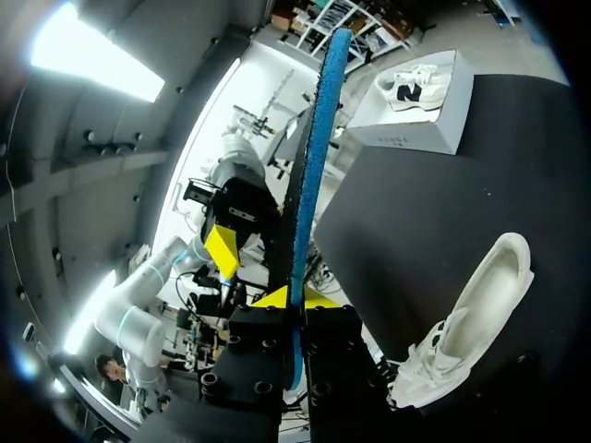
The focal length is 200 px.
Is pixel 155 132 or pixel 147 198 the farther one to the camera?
pixel 147 198

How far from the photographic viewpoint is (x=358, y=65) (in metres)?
3.123

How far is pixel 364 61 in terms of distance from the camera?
285.6 centimetres

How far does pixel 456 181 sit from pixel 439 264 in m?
0.168

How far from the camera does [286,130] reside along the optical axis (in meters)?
2.250

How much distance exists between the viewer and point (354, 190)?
605 mm

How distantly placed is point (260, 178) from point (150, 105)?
4112 mm

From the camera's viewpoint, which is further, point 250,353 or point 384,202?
point 384,202

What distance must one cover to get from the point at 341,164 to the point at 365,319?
2314 mm

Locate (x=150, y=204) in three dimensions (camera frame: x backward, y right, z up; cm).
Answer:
(-398.5, -374.3, 33.7)

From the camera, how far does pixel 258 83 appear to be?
3738mm

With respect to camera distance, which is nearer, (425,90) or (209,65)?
(425,90)

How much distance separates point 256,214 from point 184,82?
4.937m

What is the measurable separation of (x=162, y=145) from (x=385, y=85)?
193.43 inches

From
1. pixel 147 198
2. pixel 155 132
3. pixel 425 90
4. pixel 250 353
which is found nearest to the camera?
pixel 250 353

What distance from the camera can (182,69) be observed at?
106.60 inches

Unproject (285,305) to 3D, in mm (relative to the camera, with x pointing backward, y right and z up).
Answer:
(-91, -6, -44)

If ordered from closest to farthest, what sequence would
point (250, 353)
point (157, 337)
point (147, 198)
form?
point (250, 353), point (157, 337), point (147, 198)

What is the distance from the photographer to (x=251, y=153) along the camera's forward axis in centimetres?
30.6

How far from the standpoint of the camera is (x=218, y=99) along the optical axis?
3705mm

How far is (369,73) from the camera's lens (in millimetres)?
2765

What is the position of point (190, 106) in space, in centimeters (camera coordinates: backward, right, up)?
(-352.7, -248.2, 258.9)

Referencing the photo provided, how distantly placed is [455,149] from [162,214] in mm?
5505
